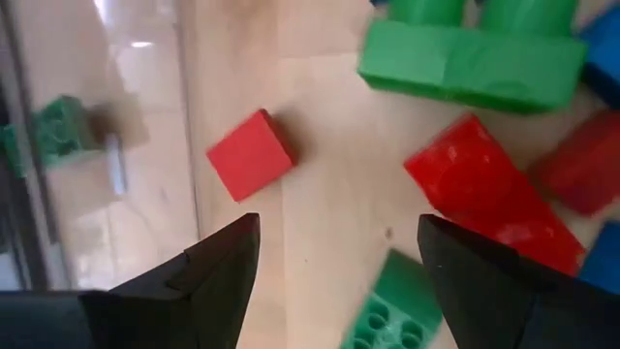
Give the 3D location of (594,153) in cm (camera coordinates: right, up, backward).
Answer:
(9.2, 0.8, -10.2)

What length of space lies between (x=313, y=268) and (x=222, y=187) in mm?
69

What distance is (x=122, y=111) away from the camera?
19.4 centimetres

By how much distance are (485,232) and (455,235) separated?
0.107ft

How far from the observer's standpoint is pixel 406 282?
14.4 centimetres

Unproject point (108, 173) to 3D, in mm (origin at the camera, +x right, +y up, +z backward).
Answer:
(-138, 3, -209)

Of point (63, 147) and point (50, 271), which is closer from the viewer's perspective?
point (63, 147)

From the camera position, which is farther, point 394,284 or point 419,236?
point 394,284

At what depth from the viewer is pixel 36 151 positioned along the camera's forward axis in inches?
9.12

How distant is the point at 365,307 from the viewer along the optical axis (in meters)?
0.144

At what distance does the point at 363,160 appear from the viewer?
148 mm

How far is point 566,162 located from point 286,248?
130mm

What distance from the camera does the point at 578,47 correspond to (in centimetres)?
8.7

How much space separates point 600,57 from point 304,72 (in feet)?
0.352

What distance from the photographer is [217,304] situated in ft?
0.227

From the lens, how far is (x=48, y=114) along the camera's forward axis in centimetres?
19.4

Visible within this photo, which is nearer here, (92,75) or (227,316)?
(227,316)

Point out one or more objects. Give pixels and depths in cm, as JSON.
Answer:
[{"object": "red wedge", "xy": [485, 194], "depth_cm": 10.8}, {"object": "small red cube", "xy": [250, 154], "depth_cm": 14.3}, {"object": "green brick", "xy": [474, 63], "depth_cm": 9.6}]
